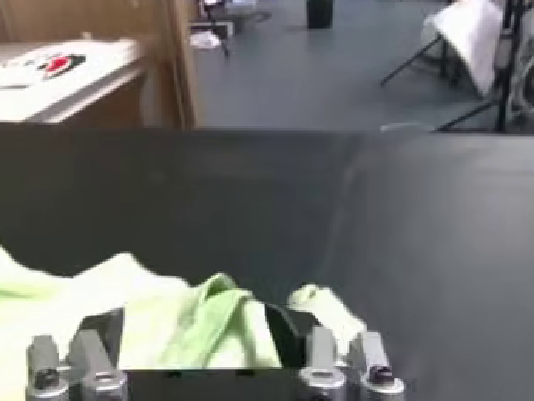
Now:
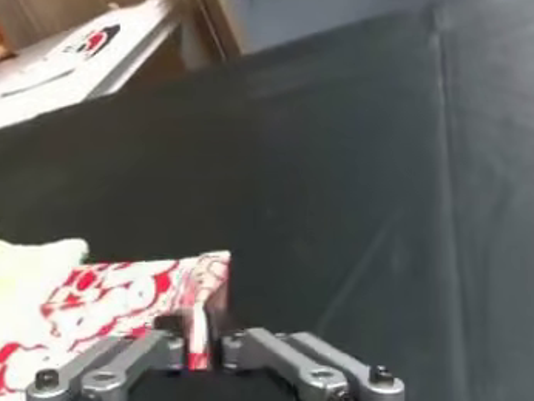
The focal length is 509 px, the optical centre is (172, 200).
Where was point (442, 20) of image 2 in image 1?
[358, 157]
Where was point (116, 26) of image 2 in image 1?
[82, 57]
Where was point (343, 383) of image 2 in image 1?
on the gripper
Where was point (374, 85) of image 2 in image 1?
[287, 197]
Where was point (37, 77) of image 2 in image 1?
out of view
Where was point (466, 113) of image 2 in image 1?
[353, 250]
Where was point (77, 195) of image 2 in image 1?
out of view
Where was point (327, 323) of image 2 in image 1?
out of view
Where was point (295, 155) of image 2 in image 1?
[198, 242]
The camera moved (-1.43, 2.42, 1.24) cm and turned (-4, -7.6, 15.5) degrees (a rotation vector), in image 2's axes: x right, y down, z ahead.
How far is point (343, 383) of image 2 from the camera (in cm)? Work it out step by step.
Same point in image 1: it moves with the camera, so can't triangulate
Depth by eye ≈ 15.2 cm
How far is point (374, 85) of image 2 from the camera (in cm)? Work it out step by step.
Same point in image 1: (287, 197)
Lens distortion: small
Without the rotation = (287, 197) rotated by (4, 7.6, -15.5) degrees = (350, 120)
Shift in y = 120 − 85 = 35 px
Pixels from centre = 120 − 200 = -80 px
Depth = (focal length × move down − pixels from centre × move ahead) ÷ shift = (509 × 2.42 − (-80) × 1.24) ÷ 35 = (1231.78 − (-99.2)) ÷ 35 = 1330.98 ÷ 35 = 38.0 cm
